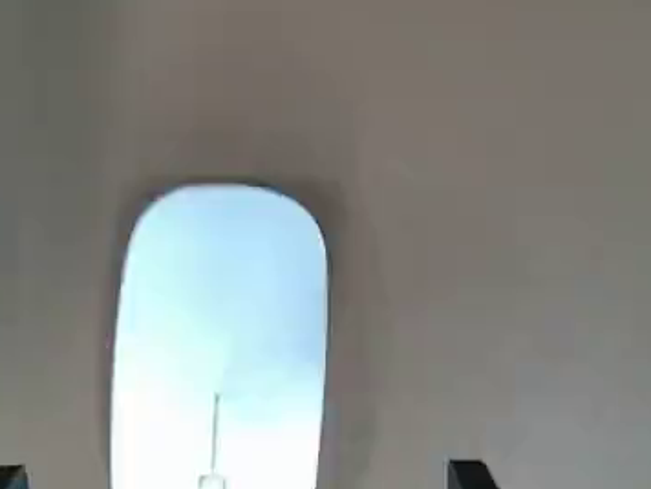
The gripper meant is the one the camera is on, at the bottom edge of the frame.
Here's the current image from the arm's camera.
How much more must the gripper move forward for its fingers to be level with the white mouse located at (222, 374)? 1.7 in in the pointing direction.
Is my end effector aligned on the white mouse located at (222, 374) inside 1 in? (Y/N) Y.
